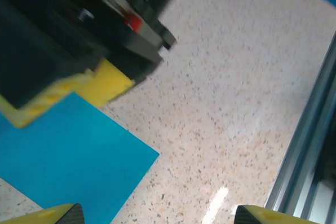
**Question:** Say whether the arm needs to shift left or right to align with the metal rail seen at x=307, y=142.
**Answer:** right

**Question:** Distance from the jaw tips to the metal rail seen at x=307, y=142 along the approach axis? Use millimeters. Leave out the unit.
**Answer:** 181

